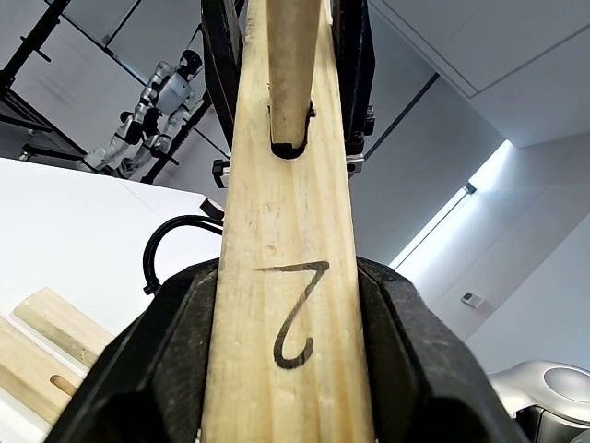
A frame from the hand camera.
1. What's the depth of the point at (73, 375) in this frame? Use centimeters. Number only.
25.5
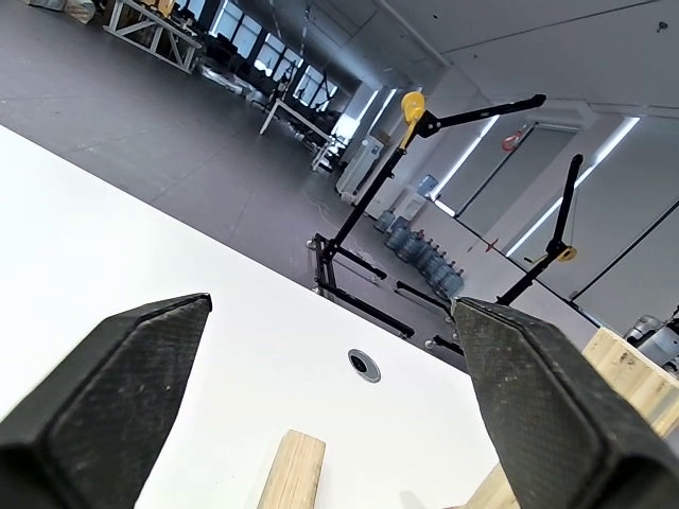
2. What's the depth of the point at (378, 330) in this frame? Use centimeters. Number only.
56.8
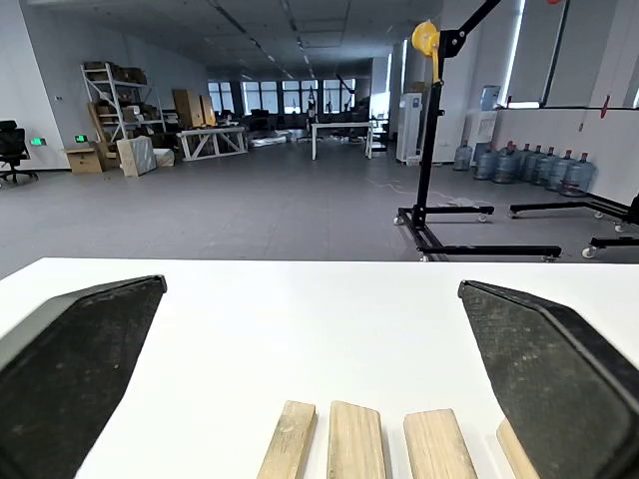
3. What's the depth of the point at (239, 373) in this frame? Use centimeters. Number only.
28.6
